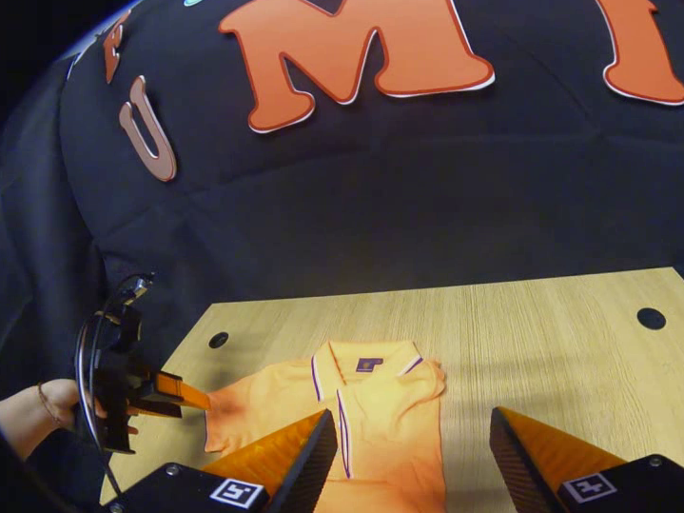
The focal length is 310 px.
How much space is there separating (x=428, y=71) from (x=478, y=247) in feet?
1.079

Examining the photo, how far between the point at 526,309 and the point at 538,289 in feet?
0.218

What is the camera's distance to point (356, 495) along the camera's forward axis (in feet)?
0.796

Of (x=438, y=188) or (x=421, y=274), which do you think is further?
(x=421, y=274)

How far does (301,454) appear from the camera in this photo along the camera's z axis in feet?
0.317

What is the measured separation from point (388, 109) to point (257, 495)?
433 mm

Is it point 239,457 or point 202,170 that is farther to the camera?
point 202,170

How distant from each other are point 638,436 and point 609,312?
0.843ft

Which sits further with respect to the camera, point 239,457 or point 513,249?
point 513,249

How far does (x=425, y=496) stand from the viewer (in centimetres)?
21.9

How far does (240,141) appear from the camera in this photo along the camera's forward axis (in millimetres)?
450

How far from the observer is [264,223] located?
55.8 cm

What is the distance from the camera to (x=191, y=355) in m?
0.609

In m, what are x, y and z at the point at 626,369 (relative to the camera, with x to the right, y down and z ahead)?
(0.379, 0.166, 0.253)

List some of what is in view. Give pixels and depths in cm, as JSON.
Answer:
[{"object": "sleeve", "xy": [231, 415], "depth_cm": 41.7}, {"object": "shirt", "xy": [374, 481], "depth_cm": 25.4}]

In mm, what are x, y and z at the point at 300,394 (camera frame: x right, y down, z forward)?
(-71, 228, 414)

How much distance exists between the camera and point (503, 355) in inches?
14.50

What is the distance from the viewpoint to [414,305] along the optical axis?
1.763 ft
